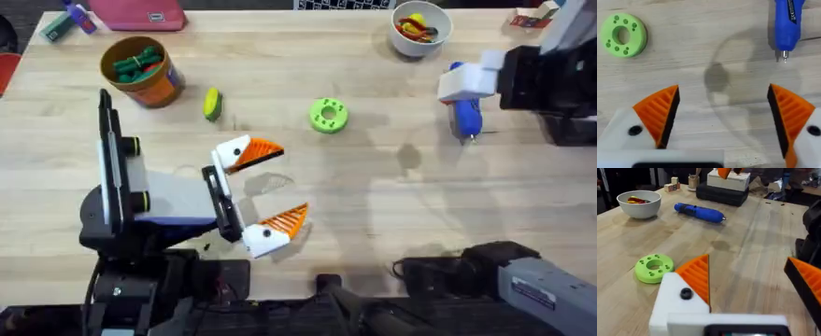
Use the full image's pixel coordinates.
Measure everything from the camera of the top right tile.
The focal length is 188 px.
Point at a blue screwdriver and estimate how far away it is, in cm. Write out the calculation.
Location: (789, 19)
Opposite edges: (774, 25), (800, 25)
Apparent size = 800 − 774 = 26 px
Real size ≈ 4.5 cm
Distance from the camera = focal length × real size ÷ apparent size = 188 × 4.5 ÷ 26 = 32.5 cm
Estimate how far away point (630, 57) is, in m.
0.401
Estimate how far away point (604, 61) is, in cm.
40.7
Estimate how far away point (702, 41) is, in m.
0.389
